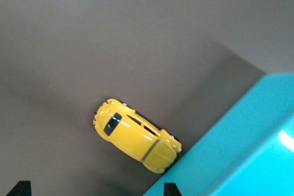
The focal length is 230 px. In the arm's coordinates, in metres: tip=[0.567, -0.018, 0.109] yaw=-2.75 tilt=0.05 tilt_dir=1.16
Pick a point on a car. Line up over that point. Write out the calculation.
Car: at (136, 143)
Where the gripper would land: (107, 139)
Error right in the image ≈ 0.032 m
Error up in the image ≈ 0.005 m
Image right, in the arm's axes = (cos(yaw), sin(yaw)) = (cos(-2.75), sin(-2.75)) = (-0.924, -0.382)
Image up, in the arm's axes = (-sin(yaw), cos(yaw)) = (0.382, -0.924)
Move = error right × image right + error up × image up = 0.032 × (-0.924, -0.382) + 0.005 × (0.382, -0.924) = (-0.028, -0.017) m
Target = tip + move = (0.567, -0.018) + (-0.028, -0.017) = (0.539, -0.035) m
Distance to move = √((-0.028)² + (-0.017)²) = 0.033 m
Lined up before moving (within 0.02 m)? 0.033 ≥ 0.02, so no
